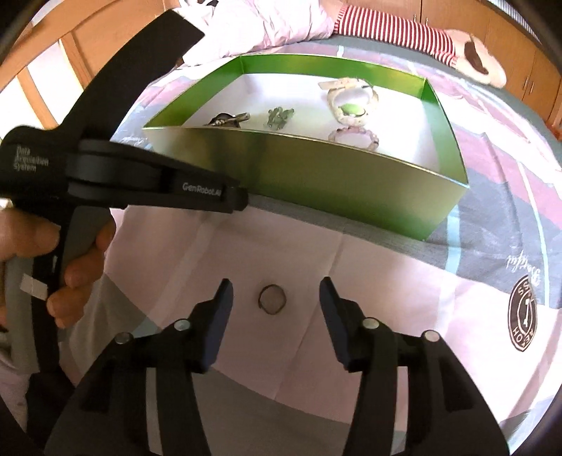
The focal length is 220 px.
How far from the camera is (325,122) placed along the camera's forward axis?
242 mm

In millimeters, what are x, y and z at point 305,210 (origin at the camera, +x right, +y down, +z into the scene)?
(23, -16, 180)

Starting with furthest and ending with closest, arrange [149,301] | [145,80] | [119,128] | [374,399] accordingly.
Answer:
[119,128], [149,301], [145,80], [374,399]

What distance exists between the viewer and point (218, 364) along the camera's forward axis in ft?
0.416

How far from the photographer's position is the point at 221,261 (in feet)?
0.548

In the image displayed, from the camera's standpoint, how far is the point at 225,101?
0.266 meters

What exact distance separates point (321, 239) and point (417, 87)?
245 mm

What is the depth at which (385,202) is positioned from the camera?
0.452ft

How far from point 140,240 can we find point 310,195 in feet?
0.553

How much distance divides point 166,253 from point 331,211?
0.148 m

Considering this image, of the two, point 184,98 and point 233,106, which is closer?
point 184,98

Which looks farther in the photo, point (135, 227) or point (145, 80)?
point (135, 227)

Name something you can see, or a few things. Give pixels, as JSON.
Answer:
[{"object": "thin ring", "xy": [271, 299]}]

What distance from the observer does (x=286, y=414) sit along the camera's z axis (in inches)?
4.11

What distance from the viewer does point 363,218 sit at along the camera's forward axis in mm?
163

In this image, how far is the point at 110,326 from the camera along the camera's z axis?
14.2 cm

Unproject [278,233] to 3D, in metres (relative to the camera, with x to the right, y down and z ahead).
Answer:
(0.001, 0.004, 0.173)

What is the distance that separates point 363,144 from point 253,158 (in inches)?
5.41
